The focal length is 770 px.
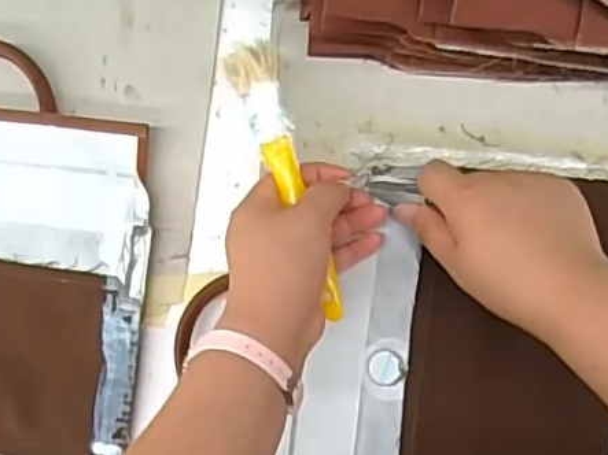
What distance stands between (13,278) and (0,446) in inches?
4.24

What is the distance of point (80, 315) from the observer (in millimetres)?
491

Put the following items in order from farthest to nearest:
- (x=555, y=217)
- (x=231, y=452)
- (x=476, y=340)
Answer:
1. (x=476, y=340)
2. (x=555, y=217)
3. (x=231, y=452)

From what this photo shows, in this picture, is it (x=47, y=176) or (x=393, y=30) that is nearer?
(x=393, y=30)

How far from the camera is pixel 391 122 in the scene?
47.7 centimetres

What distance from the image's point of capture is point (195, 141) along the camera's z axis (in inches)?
19.50

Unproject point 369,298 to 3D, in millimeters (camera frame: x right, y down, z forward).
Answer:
(40, 43, 468)

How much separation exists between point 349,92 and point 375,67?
0.02 meters

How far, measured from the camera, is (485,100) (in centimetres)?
47.1

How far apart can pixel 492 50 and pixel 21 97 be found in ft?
0.96

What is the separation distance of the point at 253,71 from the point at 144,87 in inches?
3.70

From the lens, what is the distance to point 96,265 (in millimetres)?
490

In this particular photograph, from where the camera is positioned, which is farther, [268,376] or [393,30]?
[393,30]

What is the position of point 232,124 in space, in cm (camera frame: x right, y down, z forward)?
(-4.6, -6.6, 49.3)

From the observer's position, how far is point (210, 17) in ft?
1.62

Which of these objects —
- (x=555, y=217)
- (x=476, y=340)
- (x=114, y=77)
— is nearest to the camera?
(x=555, y=217)

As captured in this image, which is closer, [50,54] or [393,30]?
[393,30]

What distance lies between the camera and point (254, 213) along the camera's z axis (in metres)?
0.43

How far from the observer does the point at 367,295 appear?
46.8 cm

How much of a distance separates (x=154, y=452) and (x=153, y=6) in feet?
0.98

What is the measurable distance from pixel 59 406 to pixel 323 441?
17.0 cm

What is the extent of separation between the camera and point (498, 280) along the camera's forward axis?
39.2cm

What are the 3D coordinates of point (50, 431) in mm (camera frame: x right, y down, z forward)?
(-162, 130, 494)
